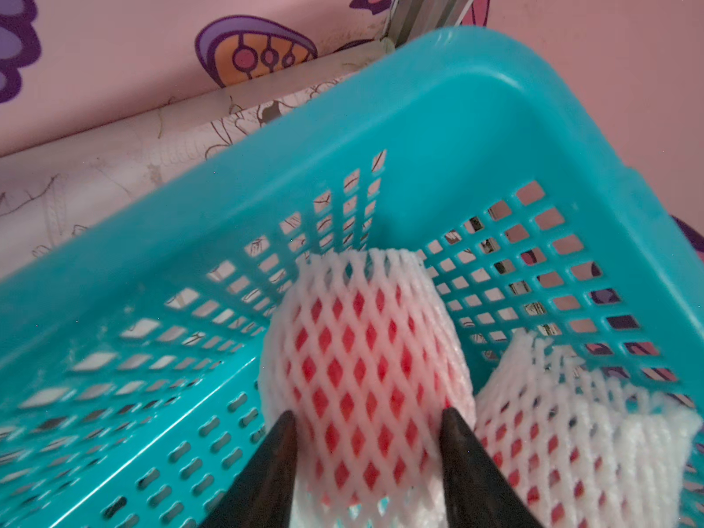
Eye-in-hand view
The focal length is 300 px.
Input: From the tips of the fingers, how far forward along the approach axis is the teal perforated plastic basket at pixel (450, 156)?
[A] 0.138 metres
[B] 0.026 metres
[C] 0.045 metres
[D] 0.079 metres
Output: [C]
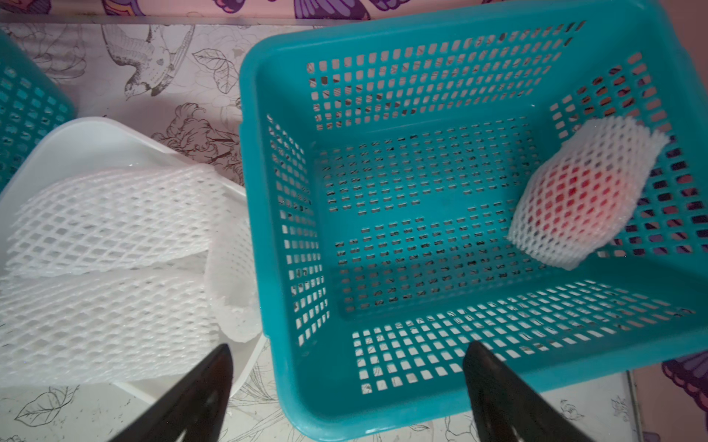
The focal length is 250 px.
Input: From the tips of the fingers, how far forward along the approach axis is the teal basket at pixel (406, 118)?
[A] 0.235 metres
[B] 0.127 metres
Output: [A]
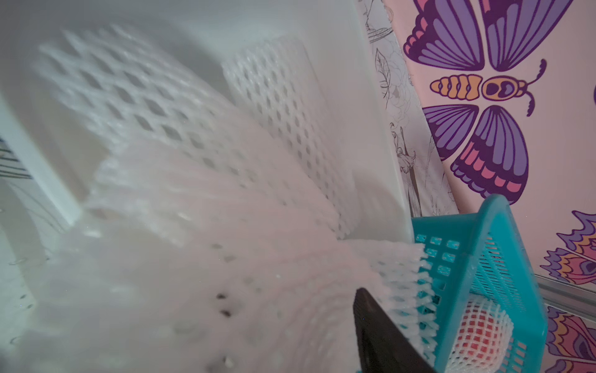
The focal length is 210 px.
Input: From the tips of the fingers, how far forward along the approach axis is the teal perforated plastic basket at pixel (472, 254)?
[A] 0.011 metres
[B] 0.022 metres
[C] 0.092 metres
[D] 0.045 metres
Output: [D]
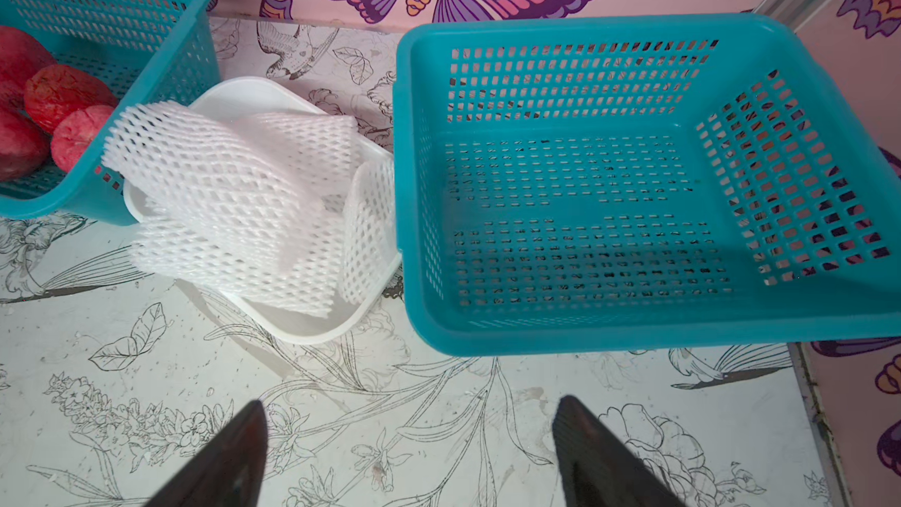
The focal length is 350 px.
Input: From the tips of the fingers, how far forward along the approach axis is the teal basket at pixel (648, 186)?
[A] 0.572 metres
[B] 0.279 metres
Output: [B]
